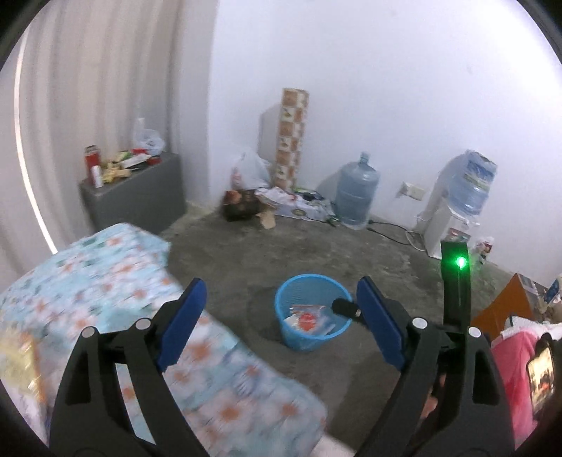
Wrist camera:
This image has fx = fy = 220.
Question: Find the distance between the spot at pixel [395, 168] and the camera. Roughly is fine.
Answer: ~129 centimeters

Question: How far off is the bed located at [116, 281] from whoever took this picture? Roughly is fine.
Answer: ~30 centimeters

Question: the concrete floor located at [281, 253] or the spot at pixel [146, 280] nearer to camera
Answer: the spot at pixel [146, 280]

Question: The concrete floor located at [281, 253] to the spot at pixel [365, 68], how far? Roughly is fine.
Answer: ~124 centimeters

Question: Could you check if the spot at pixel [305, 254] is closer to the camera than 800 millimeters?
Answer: no

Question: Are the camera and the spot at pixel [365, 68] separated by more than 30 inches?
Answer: yes

